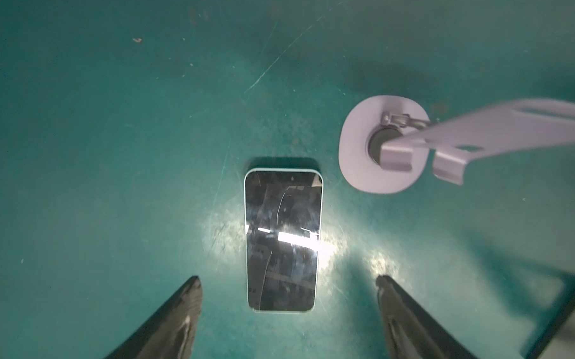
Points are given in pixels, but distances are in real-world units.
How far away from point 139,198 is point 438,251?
0.302m

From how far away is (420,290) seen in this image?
0.779ft

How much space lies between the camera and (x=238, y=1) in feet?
0.532

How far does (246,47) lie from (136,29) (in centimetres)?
8.8

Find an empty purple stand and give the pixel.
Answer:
(380, 147)

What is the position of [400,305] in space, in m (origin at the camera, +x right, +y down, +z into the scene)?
(0.041, 0.042, 0.079)

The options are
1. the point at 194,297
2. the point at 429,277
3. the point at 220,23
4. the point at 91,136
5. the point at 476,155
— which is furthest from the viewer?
the point at 429,277

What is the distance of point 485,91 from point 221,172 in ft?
0.798

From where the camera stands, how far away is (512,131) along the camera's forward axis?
0.087 metres

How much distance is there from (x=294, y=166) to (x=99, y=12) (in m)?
0.195

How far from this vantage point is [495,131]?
0.088 meters

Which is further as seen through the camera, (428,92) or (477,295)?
(477,295)

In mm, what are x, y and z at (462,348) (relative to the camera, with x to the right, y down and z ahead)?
(49, 44, 62)

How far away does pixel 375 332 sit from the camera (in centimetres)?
25.2

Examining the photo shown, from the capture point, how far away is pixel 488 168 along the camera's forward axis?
202 mm

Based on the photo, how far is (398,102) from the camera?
183mm

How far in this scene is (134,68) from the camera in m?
0.175

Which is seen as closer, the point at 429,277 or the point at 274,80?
the point at 274,80
